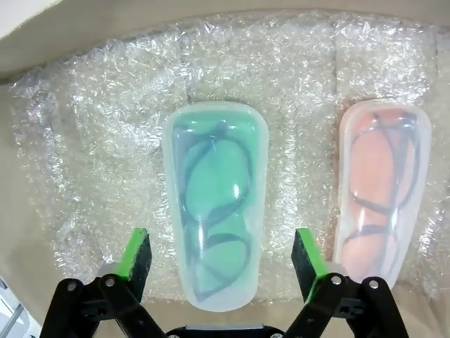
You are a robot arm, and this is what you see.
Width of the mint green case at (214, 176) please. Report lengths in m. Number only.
0.067
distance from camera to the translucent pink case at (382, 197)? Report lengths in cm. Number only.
14.6
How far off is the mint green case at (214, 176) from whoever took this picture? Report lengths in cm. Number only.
15.6
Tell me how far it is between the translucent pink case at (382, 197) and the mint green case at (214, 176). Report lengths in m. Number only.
0.112
